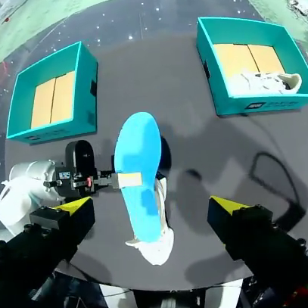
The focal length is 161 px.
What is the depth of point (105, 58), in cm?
56.8
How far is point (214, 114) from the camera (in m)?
0.469
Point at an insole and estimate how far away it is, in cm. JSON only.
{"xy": [139, 162], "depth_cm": 28.3}
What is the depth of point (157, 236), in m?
0.268
